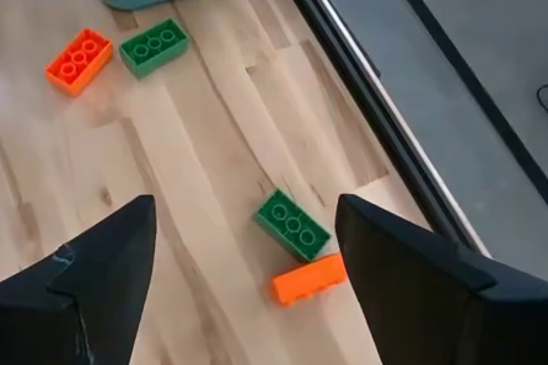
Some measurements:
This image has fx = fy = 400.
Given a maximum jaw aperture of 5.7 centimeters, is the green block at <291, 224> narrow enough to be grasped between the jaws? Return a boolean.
True

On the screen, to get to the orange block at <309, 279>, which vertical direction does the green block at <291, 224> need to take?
Down

